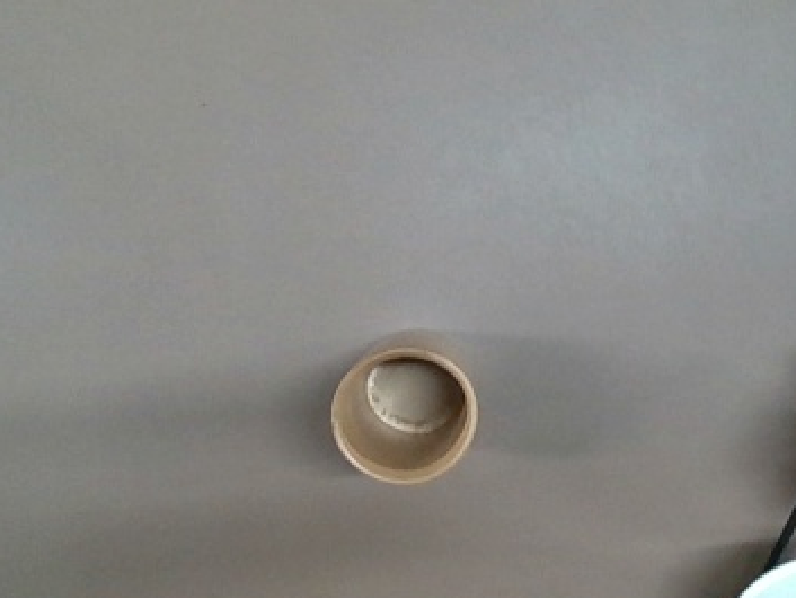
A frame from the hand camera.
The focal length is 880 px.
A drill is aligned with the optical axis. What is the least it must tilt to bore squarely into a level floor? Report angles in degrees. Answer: 5 degrees
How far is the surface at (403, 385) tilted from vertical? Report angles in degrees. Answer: 84 degrees
